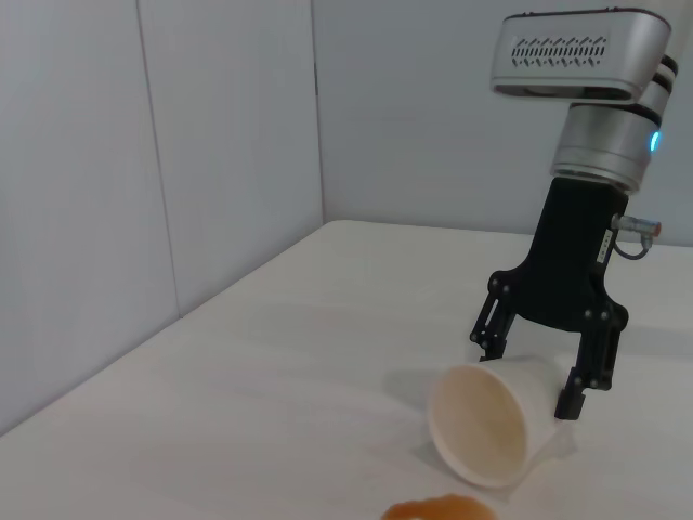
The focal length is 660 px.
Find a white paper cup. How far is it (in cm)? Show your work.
Position in the image: (492, 423)
Opposite edges: (429, 423), (561, 423)
Apparent span = 561 - 429 = 132 px
Real span ≈ 8.1 cm
Distance = focal length × real span / apparent span = 660 × 8.1 / 132 = 40.5 cm
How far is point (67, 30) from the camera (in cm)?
50.2
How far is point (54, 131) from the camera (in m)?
0.50
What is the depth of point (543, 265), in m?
0.41
